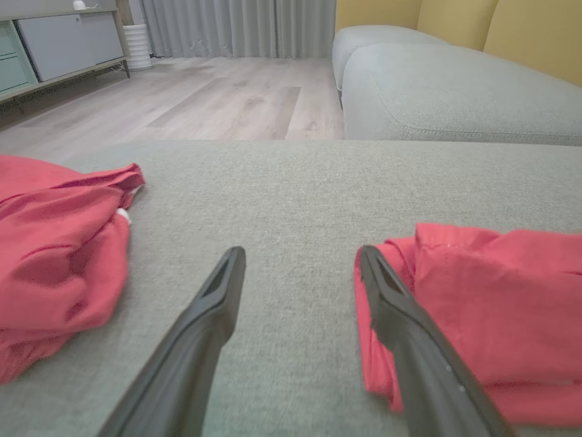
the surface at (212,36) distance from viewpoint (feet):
10.8
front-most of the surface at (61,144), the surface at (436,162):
surface at (436,162)
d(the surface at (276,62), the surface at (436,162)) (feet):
10.5
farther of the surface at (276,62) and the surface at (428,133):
surface at (276,62)
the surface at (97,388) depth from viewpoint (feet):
0.4
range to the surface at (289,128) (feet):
4.8
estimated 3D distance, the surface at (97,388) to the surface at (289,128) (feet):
4.8
